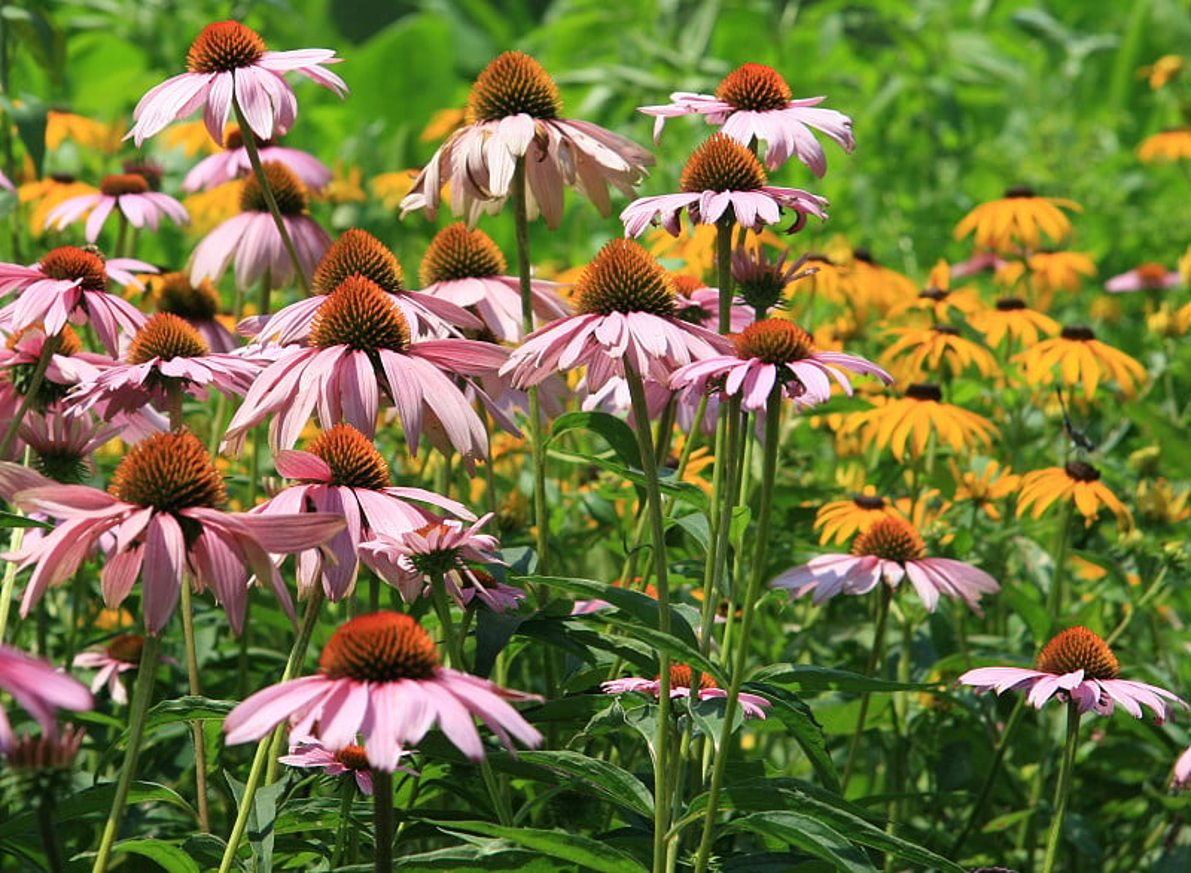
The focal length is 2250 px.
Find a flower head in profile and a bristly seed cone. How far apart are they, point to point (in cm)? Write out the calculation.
Flower head in profile: at (384, 696), depth: about 62.2 cm
Bristly seed cone: at (380, 650), depth: about 63.2 cm
Offset in the image plane: about 1.2 cm
Depth offset = 63.2 - 62.2 = 1.0 cm
Straight-line distance = sqrt(offset in the image plane^2 + depth offset^2) = sqrt(1.2^2 + 1.0^2) = 1.6 cm
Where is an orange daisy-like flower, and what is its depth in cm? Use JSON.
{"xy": [1081, 362], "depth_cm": 119.8}
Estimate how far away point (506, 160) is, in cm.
85.9
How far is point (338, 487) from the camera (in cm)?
74.3
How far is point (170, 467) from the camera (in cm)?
66.2
